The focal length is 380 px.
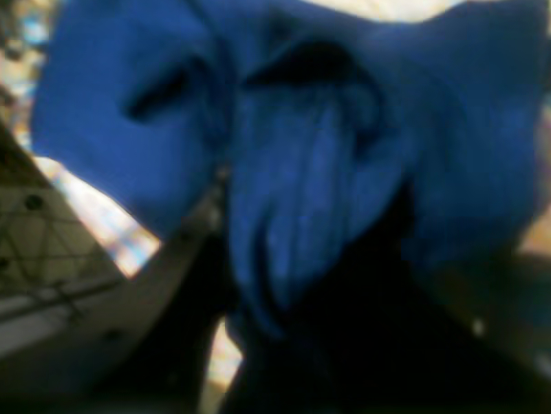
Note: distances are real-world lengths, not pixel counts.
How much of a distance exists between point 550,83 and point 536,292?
3.46 inches

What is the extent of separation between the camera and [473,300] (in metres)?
0.176

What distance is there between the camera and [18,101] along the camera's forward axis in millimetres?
317

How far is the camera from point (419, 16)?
0.172 m

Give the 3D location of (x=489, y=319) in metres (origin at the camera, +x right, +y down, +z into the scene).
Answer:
(0.097, 0.051, 0.173)

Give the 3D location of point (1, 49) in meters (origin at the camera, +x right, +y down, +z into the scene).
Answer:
(-0.240, -0.138, 0.322)

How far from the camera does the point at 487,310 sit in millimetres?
173

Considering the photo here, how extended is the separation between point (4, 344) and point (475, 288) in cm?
27.6

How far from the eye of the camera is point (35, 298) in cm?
27.3

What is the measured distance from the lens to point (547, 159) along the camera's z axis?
0.157 m

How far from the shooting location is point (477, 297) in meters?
0.175

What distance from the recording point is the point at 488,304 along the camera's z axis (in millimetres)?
173

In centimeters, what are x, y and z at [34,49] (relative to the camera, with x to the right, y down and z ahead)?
(-19.7, -12.8, 30.1)

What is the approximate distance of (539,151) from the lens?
0.158 metres
